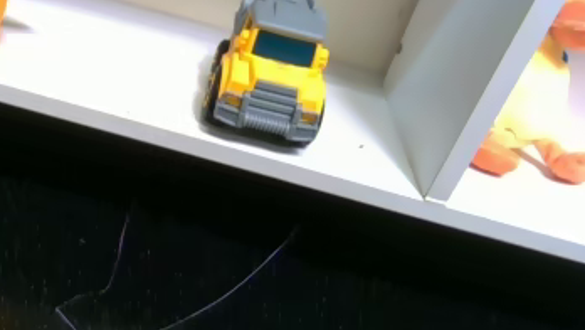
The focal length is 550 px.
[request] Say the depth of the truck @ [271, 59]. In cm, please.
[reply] Roughly 29.0 cm.
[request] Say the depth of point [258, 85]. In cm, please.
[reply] Roughly 28.6 cm.
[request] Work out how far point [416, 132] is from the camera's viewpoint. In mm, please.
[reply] Roughly 361 mm.
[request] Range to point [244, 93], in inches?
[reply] Roughly 11.3 in.
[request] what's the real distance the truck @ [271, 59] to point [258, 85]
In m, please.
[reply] Roughly 0.015 m.
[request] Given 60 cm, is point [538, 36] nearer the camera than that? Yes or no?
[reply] Yes.
